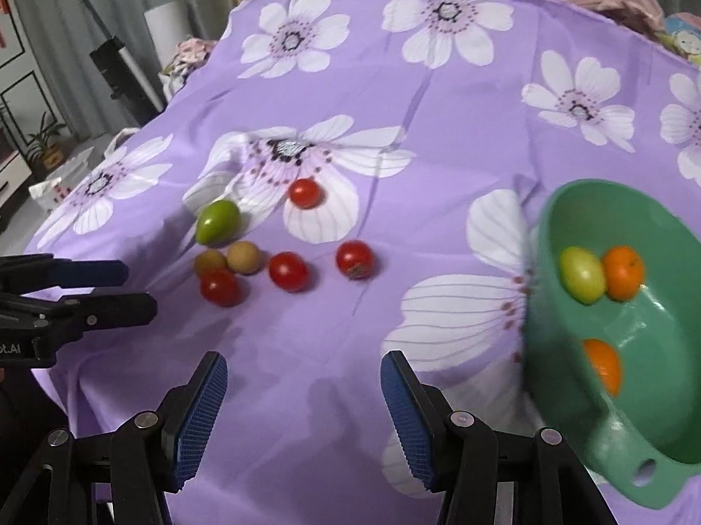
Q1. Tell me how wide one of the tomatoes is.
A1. 0.031 metres

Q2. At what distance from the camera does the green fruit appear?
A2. 0.154 metres

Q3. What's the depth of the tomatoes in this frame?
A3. 0.204 metres

